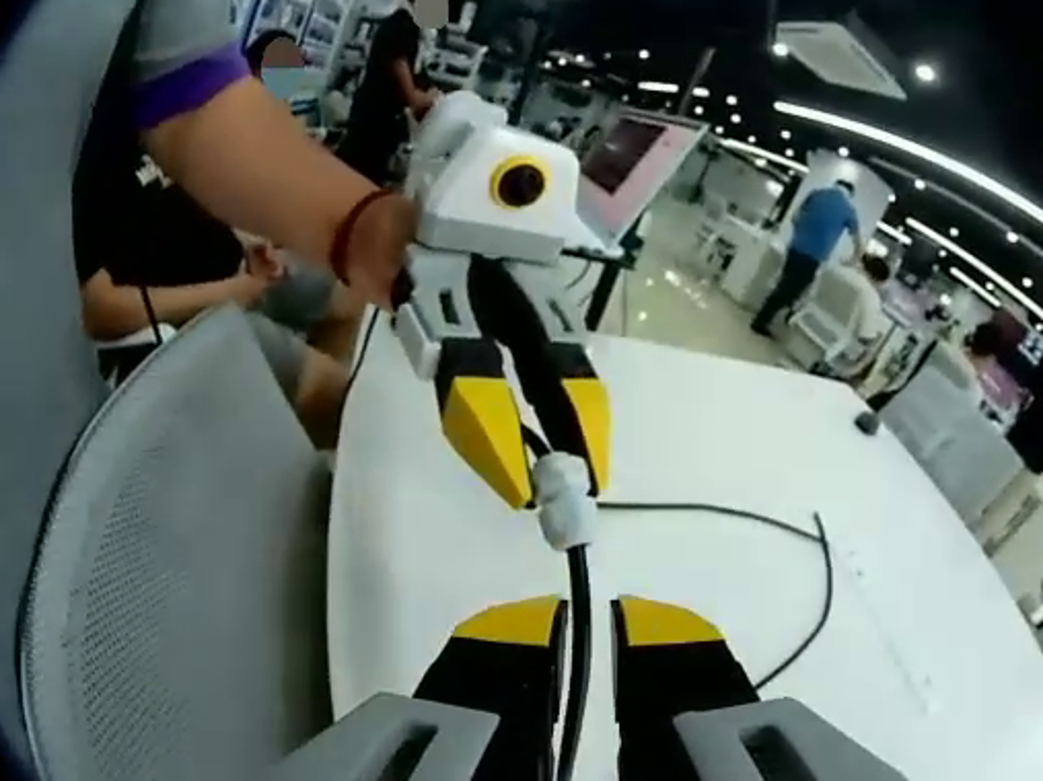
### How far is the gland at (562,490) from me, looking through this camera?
about 14.4 centimeters

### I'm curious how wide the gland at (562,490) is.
about 1.7 centimeters

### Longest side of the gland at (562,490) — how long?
about 3.3 centimeters

